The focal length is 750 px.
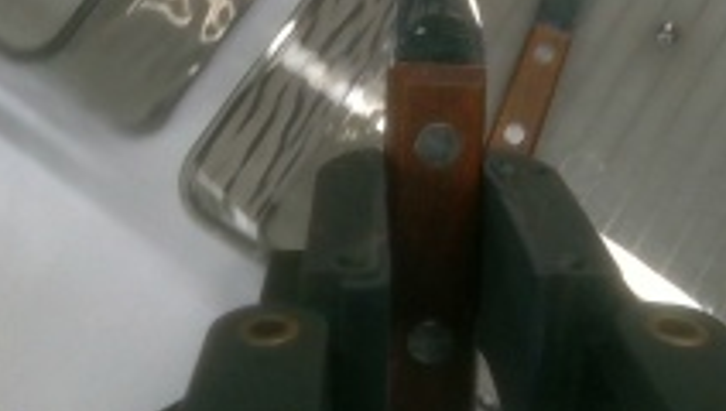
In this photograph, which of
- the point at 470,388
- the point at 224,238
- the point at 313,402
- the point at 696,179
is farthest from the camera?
the point at 696,179

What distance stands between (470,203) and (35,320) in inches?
7.32

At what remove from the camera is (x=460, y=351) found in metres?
0.091

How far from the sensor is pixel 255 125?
0.164 m

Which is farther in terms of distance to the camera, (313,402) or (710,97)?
(710,97)

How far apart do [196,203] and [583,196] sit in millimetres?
126

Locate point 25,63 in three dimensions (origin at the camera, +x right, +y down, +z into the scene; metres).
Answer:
(-0.075, -0.032, 0.164)

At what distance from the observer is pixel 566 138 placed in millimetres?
233

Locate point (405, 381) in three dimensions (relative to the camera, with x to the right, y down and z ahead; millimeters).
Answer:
(5, 21, 91)

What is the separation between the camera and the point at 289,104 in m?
0.167

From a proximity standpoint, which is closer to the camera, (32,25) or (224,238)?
(224,238)

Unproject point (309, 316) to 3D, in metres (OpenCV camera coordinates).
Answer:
(-0.005, 0.010, 0.070)

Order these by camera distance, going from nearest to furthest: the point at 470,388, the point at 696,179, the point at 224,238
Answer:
the point at 470,388 < the point at 224,238 < the point at 696,179

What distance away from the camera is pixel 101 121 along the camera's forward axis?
0.789 ft

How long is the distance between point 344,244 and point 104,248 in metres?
0.177

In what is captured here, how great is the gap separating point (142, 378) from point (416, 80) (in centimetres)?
17.3

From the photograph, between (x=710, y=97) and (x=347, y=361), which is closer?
(x=347, y=361)

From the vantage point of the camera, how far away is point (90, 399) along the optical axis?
0.227 m

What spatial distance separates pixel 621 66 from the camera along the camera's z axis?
0.775 feet

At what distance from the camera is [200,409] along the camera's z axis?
59mm

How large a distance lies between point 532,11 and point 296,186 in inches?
4.65

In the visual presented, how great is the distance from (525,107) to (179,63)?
106 millimetres

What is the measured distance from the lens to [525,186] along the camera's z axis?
8.5 cm
